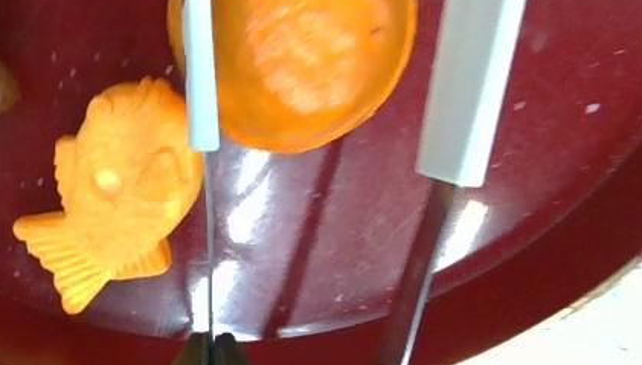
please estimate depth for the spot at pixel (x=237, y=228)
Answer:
0.182 m
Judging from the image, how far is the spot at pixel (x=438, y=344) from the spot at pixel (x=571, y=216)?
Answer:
0.056 m
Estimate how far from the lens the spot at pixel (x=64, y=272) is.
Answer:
0.161 m
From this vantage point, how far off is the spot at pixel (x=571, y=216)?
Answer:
0.204 m
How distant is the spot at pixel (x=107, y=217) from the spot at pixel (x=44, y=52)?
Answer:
0.044 m
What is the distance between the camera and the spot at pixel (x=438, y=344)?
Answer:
0.187 m
